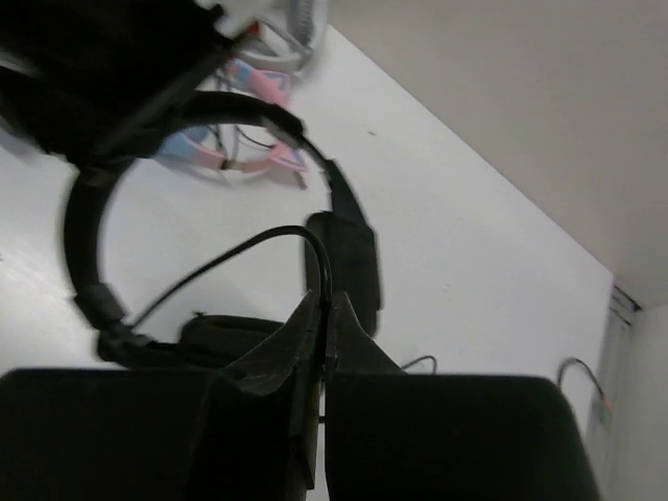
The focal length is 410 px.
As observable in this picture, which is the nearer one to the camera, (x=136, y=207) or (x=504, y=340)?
(x=136, y=207)

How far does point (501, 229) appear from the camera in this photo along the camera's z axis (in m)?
0.696

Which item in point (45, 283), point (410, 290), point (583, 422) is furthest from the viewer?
point (583, 422)

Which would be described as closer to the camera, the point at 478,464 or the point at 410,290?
the point at 478,464

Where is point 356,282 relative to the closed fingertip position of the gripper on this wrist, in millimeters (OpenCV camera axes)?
(14, 1, 89)

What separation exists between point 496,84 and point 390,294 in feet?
1.262

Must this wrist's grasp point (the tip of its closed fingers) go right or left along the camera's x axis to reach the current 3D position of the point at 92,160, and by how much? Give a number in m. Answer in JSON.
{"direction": "left", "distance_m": 0.093}

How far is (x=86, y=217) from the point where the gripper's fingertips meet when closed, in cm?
15.5

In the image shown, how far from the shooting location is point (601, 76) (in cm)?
56.8

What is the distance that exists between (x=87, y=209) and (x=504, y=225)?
25.12 inches

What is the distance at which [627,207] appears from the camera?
2.224 feet

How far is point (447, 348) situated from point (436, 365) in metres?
0.032

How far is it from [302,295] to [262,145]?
21.2 centimetres

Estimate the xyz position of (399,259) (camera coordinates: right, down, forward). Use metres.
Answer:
(0.079, 0.017, 0.579)

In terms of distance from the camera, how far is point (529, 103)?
0.645 m

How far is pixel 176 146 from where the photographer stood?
1.509ft

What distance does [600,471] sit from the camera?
23.55 inches

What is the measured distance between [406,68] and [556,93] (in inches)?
9.67

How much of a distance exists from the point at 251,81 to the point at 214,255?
10.23 inches

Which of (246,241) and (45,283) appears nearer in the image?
(45,283)

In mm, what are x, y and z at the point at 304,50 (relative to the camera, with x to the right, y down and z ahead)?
(-56, -285, 589)

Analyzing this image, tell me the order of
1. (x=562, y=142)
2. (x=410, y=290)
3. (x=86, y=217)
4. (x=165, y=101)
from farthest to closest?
(x=562, y=142), (x=410, y=290), (x=86, y=217), (x=165, y=101)

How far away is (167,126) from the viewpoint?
0.217m

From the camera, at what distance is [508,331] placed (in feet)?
2.009

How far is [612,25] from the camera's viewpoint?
0.524 metres

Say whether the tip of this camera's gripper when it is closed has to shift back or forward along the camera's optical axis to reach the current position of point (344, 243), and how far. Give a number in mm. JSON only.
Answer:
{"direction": "forward", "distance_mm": 92}

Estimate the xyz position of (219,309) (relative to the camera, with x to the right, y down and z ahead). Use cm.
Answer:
(-13.5, 6.8, 44.8)
